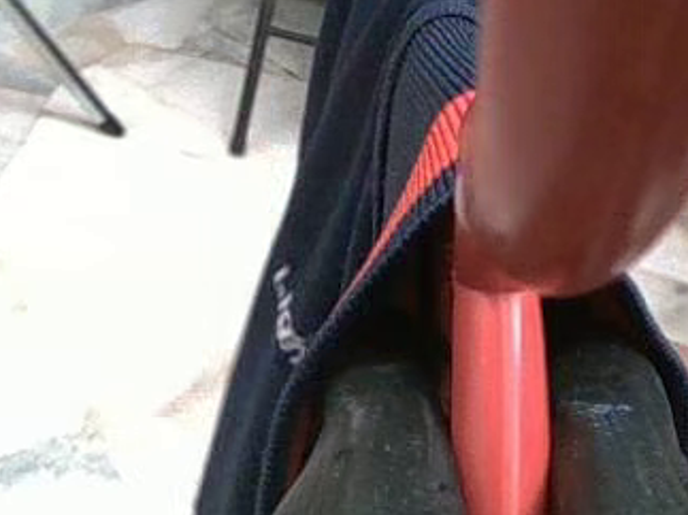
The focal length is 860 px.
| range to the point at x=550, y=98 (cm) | 7.1 |
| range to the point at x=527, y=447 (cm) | 6.5 |
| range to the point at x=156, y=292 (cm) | 107.1 |
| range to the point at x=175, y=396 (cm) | 96.2 |
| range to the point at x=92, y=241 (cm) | 112.4 |
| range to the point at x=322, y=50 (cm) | 23.7 |
